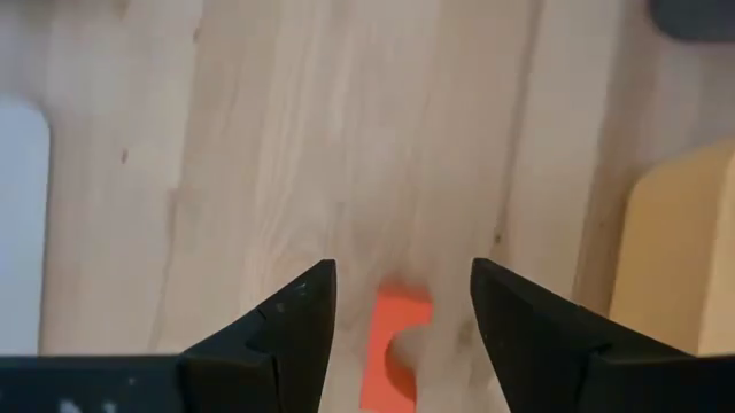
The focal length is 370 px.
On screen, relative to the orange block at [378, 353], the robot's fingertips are higher.
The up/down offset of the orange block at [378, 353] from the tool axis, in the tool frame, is 3 inches down.
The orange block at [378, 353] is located 4 inches from the end effector's fingertips.
